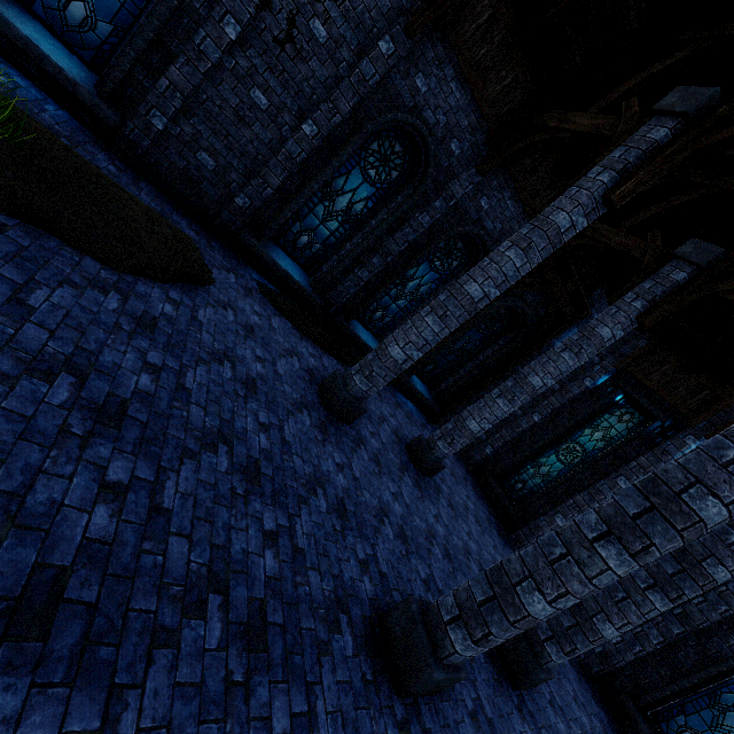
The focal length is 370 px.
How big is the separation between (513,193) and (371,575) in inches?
352

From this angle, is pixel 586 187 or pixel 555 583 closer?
pixel 555 583

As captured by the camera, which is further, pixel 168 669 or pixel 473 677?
pixel 473 677

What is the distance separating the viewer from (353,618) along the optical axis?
3789mm

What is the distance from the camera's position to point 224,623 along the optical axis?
2.71 m

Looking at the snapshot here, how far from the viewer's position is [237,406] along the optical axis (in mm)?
4590

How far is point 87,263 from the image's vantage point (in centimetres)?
411

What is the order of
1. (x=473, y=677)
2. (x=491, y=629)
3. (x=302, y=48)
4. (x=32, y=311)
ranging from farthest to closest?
(x=302, y=48) > (x=473, y=677) > (x=491, y=629) > (x=32, y=311)

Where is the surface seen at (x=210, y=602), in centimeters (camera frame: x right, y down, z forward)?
(-116, 175, 273)

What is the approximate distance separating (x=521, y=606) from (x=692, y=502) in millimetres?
1690

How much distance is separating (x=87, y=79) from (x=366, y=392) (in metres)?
6.91

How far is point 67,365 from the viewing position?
3068 millimetres

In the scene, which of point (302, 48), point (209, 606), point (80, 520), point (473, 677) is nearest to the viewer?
point (80, 520)

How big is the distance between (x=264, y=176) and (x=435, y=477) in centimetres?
785

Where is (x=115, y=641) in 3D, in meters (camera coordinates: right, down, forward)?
(-1.47, 1.60, 2.14)

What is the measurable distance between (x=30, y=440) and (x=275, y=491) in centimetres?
225

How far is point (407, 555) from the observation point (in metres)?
5.54

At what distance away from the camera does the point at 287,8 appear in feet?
20.0

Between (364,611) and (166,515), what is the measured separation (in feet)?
7.87

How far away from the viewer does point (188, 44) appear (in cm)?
600

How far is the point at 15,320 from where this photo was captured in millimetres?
2961

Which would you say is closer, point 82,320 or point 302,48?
point 82,320

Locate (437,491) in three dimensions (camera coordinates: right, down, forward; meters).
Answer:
(1.66, 2.94, 8.66)
